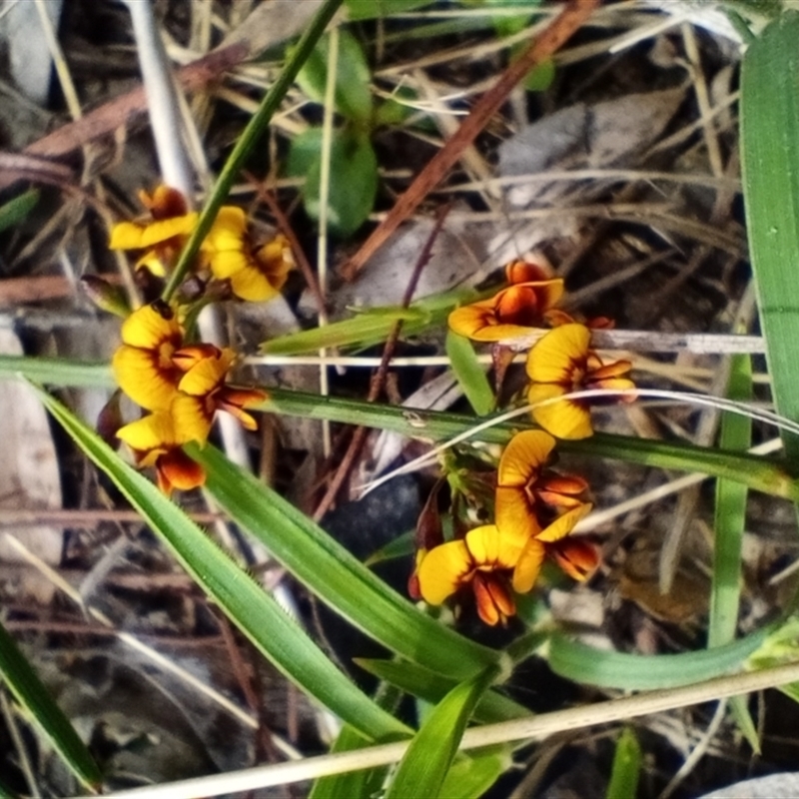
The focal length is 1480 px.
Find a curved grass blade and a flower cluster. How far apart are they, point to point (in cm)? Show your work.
Curved grass blade: at (234, 587), depth ~ 13.6 cm
Flower cluster: at (167, 342), depth ~ 12.7 cm
Offset in the image plane ~ 2.3 cm
Depth offset = 13.6 - 12.7 = 0.9 cm
Distance = sqrt(offset in the image plane**2 + depth offset**2) = sqrt(2.3**2 + 0.9**2) = 2.5 cm
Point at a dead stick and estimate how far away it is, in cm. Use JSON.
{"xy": [380, 374], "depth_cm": 15.5}
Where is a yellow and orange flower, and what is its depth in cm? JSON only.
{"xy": [567, 377], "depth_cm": 12.8}
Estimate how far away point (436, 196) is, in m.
0.165
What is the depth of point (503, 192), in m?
0.164
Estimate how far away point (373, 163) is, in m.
0.163
